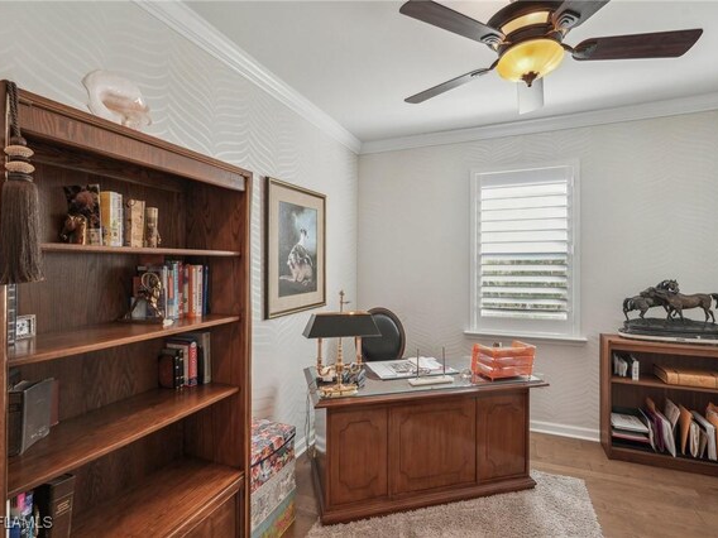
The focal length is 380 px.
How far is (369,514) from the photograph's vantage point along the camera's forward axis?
2152 mm

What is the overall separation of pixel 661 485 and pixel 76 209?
361cm

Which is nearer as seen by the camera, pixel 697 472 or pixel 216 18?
pixel 216 18

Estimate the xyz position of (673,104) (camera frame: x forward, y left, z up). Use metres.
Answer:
(2.89, -2.49, 1.30)

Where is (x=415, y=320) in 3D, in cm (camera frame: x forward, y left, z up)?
(380, -58, -52)

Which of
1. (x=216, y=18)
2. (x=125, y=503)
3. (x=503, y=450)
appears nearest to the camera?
(x=125, y=503)

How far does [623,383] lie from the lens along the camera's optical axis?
285 cm

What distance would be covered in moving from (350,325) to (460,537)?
4.18 feet

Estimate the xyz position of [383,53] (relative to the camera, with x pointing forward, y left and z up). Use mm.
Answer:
(2261, -153, 1302)

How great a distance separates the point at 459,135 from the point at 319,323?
2.51 metres

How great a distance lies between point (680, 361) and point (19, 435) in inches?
156

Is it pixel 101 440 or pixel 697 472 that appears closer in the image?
pixel 101 440

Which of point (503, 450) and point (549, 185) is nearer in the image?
point (503, 450)

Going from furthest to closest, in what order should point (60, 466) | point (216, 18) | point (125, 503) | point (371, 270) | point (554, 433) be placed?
point (371, 270) → point (554, 433) → point (216, 18) → point (125, 503) → point (60, 466)

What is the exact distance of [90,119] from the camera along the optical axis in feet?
3.73

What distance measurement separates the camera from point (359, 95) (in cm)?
285

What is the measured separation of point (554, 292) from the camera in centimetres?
326

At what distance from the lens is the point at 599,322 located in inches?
124

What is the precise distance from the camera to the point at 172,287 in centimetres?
167

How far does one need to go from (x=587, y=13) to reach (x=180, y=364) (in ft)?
7.14

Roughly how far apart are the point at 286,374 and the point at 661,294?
2.84 m

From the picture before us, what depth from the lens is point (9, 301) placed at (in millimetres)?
1044

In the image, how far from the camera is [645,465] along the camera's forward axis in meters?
2.70
